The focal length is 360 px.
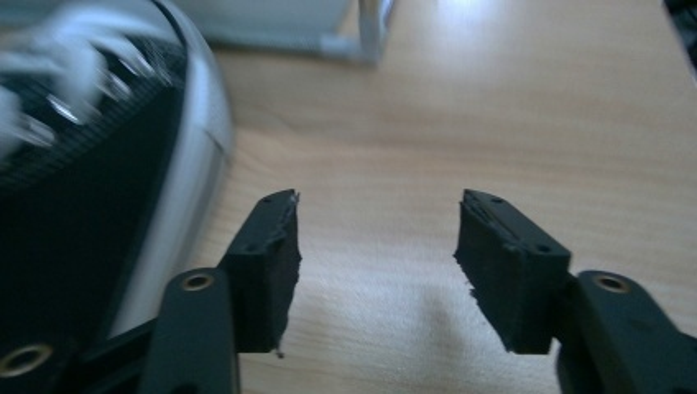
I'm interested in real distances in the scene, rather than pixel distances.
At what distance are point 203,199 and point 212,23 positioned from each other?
0.145m

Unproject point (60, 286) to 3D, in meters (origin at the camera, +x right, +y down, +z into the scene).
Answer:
(-0.107, 0.033, 0.131)

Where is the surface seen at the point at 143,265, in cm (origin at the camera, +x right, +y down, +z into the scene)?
(-7.9, 2.6, 13.9)

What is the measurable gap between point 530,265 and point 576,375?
0.020m

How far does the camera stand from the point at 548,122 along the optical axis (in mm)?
172

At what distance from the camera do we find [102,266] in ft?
0.461

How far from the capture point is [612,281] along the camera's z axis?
0.215 feet

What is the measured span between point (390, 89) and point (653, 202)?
0.128 metres

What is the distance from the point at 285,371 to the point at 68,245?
105mm

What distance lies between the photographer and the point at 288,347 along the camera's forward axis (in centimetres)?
12.3

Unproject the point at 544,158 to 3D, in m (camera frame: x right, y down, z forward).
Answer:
(0.089, -0.018, 0.160)

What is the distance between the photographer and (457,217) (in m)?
0.146

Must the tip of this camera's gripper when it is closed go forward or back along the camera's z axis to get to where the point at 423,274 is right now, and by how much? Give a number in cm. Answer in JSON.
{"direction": "forward", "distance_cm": 2.2}

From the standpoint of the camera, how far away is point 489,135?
6.70 inches

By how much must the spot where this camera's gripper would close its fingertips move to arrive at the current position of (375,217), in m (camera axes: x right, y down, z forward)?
(0.003, 0.000, 0.037)

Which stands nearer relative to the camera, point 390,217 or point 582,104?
point 390,217

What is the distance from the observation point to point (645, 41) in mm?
200

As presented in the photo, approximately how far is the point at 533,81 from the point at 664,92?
0.204 ft

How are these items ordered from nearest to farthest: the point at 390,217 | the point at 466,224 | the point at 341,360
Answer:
the point at 466,224
the point at 341,360
the point at 390,217

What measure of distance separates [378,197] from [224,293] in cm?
10.1

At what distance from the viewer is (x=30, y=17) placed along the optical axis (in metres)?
0.254

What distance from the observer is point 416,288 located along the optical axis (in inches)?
5.17

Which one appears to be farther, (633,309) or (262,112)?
(262,112)

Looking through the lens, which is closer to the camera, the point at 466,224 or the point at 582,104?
the point at 466,224

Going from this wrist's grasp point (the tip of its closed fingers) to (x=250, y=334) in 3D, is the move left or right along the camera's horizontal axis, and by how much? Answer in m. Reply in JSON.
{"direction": "left", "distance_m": 0.028}

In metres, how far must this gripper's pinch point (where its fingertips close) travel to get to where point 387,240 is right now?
0.033

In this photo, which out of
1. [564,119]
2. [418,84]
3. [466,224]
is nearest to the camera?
[466,224]
